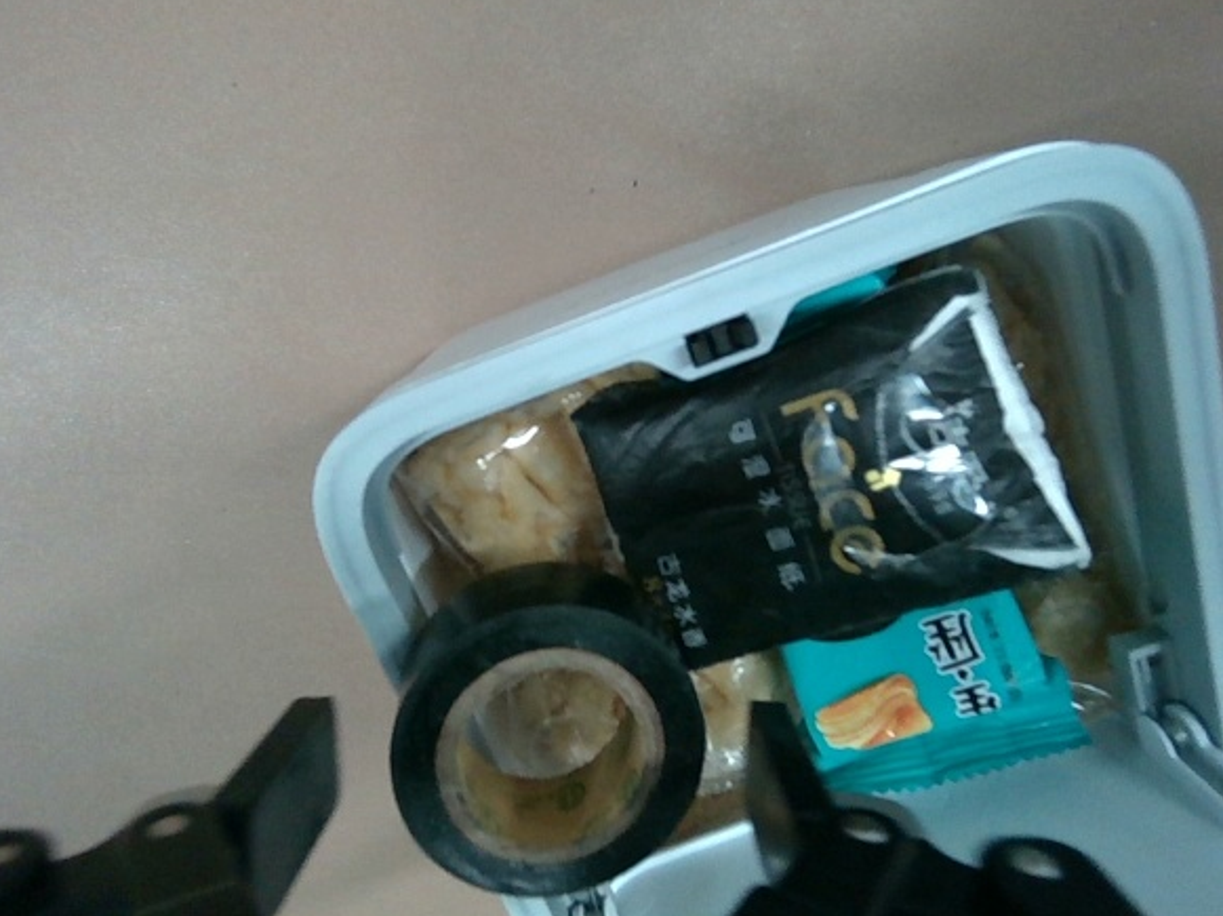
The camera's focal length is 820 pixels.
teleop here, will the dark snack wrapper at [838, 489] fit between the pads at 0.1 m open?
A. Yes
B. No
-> A.
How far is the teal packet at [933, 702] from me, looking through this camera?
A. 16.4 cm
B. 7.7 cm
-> A.
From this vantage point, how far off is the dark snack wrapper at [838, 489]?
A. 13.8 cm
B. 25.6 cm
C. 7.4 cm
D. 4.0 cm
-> A.
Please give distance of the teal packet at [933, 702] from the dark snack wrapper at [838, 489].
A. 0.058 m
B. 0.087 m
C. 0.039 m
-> A.
